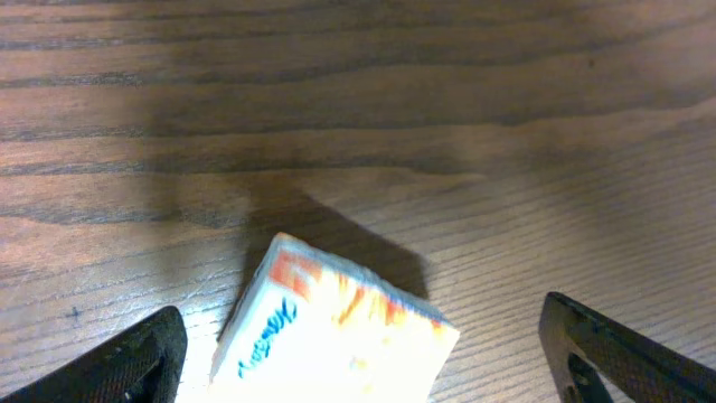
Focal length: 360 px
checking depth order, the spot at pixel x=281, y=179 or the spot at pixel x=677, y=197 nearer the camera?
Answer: The nearer one is the spot at pixel x=281, y=179.
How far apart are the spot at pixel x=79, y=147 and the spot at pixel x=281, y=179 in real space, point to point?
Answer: It comes to 68 millimeters.
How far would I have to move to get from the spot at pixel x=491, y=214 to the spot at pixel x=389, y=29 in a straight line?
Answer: About 89 millimeters apart.
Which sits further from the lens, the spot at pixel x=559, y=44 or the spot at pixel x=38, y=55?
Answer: The spot at pixel x=559, y=44 is the more distant one.
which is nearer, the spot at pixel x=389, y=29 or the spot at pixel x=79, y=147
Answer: It's the spot at pixel x=79, y=147.
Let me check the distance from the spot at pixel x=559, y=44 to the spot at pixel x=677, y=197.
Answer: Roughly 102 millimeters.
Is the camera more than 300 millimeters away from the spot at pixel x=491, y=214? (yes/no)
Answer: No.
